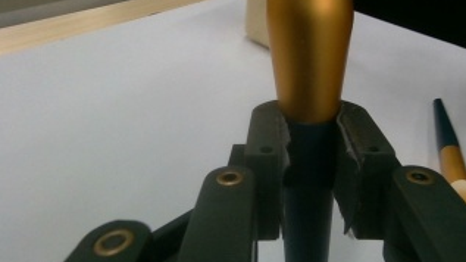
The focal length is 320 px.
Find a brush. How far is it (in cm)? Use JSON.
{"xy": [454, 171], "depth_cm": 24.3}
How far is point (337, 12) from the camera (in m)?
0.08
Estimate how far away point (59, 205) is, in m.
0.19
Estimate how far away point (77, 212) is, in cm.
18.5
